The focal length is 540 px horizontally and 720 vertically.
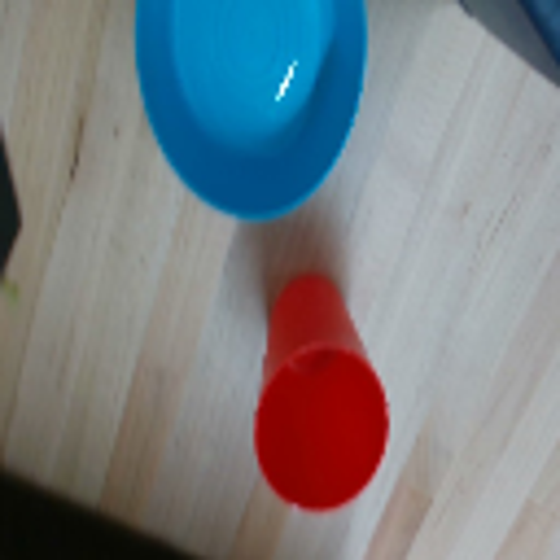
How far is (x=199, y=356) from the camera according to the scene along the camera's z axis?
435 mm

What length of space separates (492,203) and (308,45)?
15.8 cm

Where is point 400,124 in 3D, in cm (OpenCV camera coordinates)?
(8.4, -8.1, 37.9)

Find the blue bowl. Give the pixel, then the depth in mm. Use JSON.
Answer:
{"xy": [251, 94], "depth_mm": 381}

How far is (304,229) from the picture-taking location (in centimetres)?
40.2

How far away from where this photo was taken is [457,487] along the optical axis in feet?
1.530

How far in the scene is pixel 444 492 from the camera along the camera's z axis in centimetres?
46.8

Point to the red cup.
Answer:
(321, 404)

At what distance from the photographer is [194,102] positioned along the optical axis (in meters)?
0.377

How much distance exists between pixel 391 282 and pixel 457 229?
0.182ft

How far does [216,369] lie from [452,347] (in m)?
0.189

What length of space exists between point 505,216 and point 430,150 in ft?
0.226

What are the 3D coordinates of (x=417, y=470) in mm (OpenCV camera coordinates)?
(116, 122, 461)

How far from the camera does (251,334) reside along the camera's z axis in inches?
16.85

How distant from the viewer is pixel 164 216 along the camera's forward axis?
40.2 centimetres

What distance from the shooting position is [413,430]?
0.450 metres
